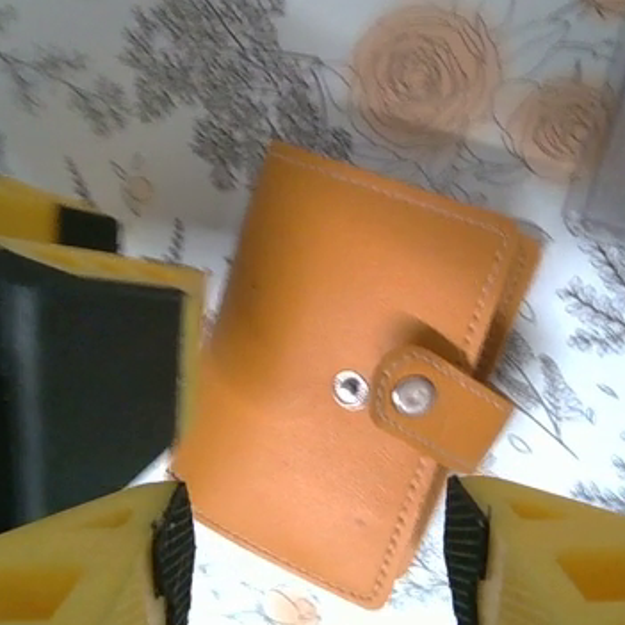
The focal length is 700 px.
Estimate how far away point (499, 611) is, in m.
0.071
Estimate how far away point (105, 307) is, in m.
0.124
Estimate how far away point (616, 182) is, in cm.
17.9
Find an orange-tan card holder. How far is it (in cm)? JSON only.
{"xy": [374, 291], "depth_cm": 16.8}
